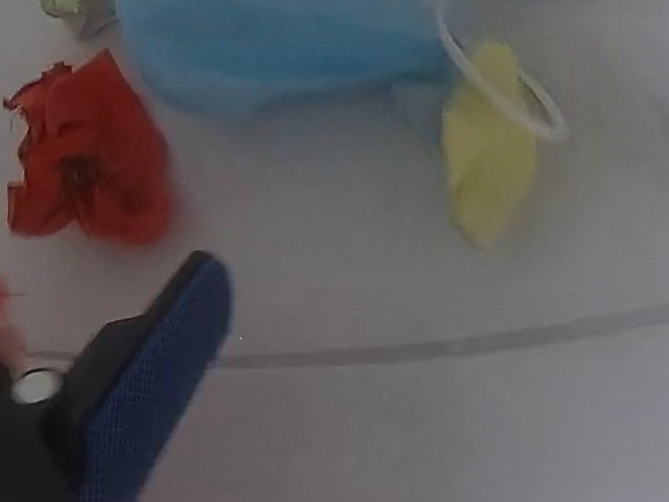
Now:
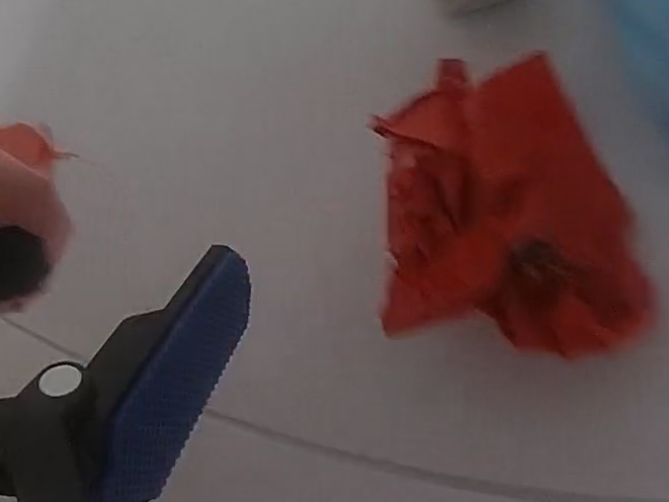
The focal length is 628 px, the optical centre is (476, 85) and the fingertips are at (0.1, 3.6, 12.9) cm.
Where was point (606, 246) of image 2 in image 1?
[139, 166]
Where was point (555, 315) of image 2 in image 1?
[96, 207]
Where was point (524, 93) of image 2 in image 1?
[98, 76]
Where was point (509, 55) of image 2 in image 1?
[92, 53]
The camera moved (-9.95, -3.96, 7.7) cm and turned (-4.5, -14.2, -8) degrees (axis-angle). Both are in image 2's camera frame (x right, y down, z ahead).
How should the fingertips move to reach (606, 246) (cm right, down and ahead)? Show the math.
Match in image 1: (139, 166)
Lens distortion: too large to triangulate
Depth by eye ≈ 14.4 cm
Right of the camera ≈ 3.1 cm
Down from the camera ≈ 3.9 cm
Offset = (right, down, depth) - fingertips = (3.1, 3.9, 14.4) - (0.1, 3.6, 12.9) = (3.0, 0.3, 1.5) cm
Between the fingers? maybe
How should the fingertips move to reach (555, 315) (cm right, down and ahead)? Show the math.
Match in image 1: (96, 207)
Lens distortion: too large to triangulate
Depth by eye ≈ 13.0 cm
Right of the camera ≈ 1.7 cm
Down from the camera ≈ 5.0 cm
Offset = (right, down, depth) - fingertips = (1.7, 5.0, 13.0) - (0.1, 3.6, 12.9) = (1.6, 1.4, 0.1) cm
Between the fingers? maybe
